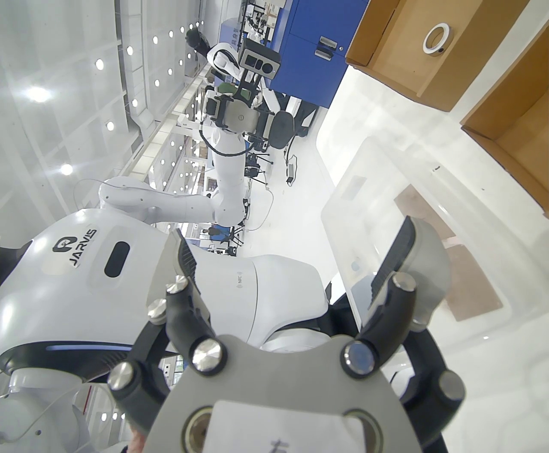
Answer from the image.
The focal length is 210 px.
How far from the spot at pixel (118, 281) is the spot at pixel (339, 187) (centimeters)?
43 centimeters

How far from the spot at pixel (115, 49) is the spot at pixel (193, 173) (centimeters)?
283 centimeters

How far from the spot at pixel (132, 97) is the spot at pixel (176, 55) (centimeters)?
191 centimeters

